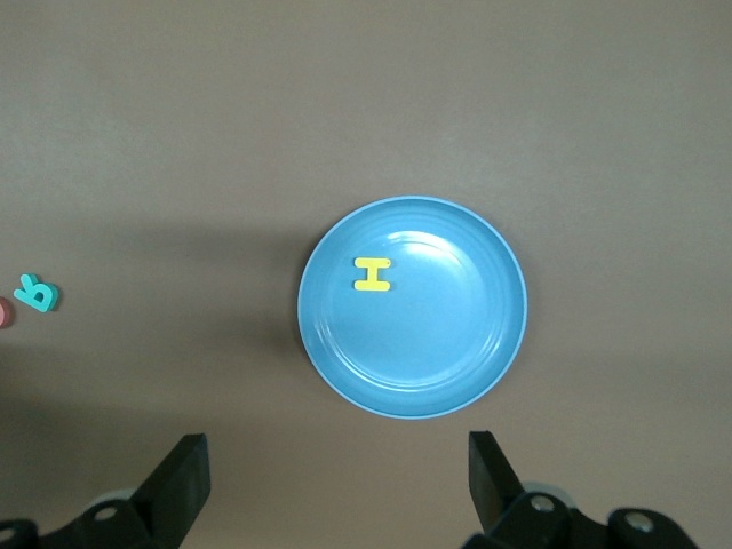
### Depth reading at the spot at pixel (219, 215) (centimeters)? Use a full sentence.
From where the picture was taken, the spot at pixel (219, 215) is about 40.1 centimetres away.

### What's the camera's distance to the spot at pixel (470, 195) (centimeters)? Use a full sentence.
The spot at pixel (470, 195) has a depth from the camera of 39.1 centimetres.

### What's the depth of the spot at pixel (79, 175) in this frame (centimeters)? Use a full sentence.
The distance between the lens and the spot at pixel (79, 175) is 40.1 centimetres.

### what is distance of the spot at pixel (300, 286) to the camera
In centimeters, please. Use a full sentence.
The distance from the camera to the spot at pixel (300, 286) is 38.1 centimetres.

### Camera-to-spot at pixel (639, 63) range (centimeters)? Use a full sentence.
Seen from the camera, the spot at pixel (639, 63) lies at a depth of 37.3 centimetres.

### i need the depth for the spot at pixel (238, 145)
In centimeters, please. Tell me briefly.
The spot at pixel (238, 145) sits 39.3 centimetres from the camera.

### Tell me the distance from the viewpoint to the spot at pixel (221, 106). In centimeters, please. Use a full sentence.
In camera coordinates, the spot at pixel (221, 106) has a depth of 38.9 centimetres.

